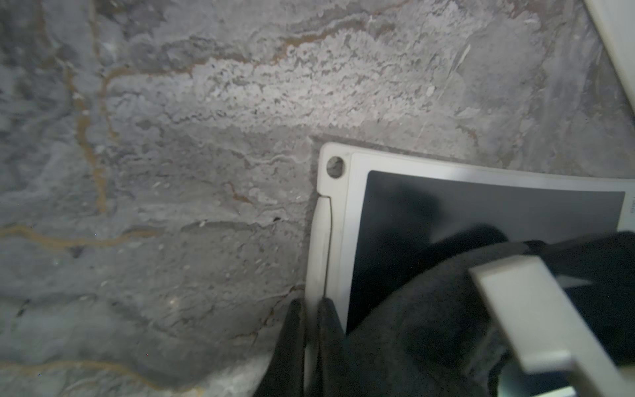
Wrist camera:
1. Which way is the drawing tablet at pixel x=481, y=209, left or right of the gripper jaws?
Right
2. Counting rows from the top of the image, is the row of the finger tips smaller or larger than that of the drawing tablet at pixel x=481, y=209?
Larger
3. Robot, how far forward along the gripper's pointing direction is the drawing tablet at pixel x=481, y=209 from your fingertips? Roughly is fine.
3 centimetres
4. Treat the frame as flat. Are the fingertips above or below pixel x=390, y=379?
Above
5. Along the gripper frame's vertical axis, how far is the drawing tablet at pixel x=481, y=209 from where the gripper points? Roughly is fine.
3 centimetres up
